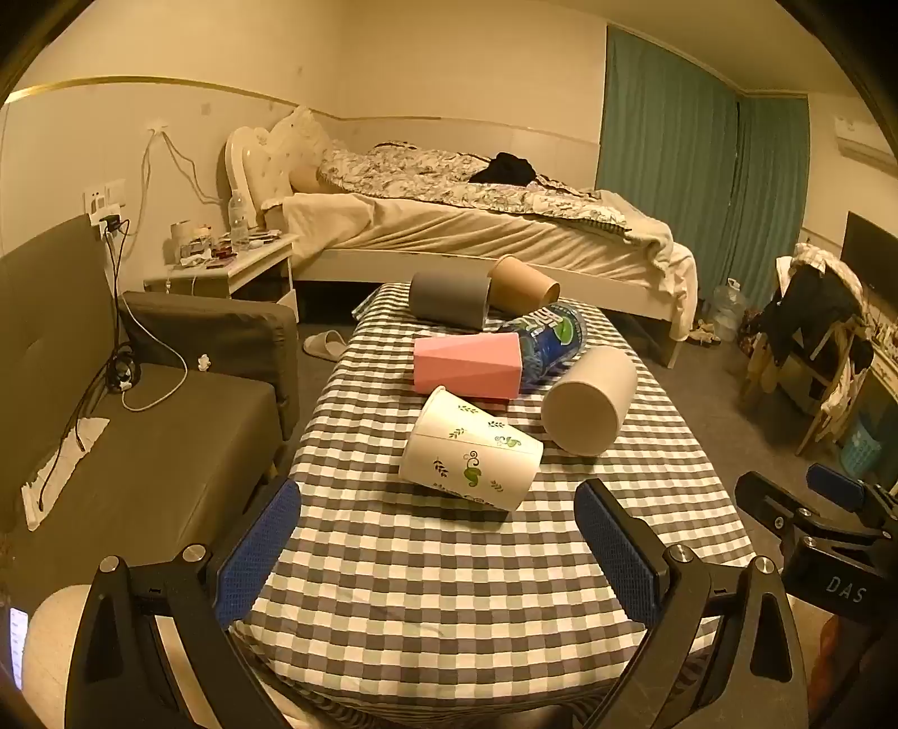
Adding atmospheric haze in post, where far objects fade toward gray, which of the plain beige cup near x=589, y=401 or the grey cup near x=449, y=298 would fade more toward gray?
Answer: the grey cup
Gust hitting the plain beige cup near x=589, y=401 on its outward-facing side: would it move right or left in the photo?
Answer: left
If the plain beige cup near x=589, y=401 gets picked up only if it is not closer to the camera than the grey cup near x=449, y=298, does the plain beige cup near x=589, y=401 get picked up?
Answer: no
